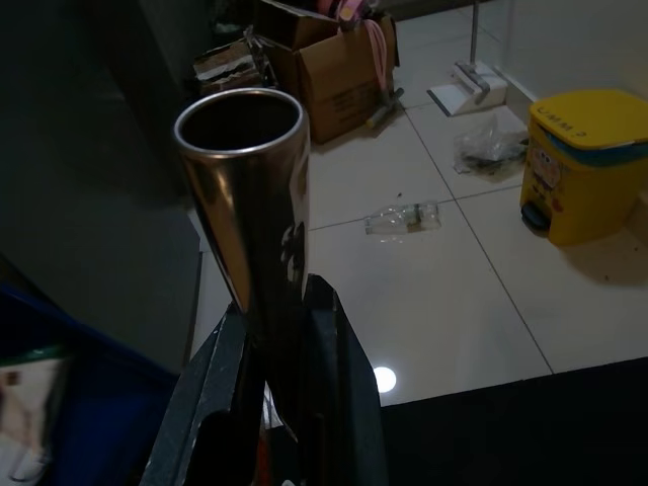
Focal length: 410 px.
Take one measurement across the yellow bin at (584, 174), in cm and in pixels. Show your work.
True size ≈ 33.3 cm
Edge pixels: (584, 90), (584, 241)
Size in pixels = 241 - 90 = 151 px
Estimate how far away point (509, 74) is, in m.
1.359
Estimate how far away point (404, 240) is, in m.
1.047
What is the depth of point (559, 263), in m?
0.914
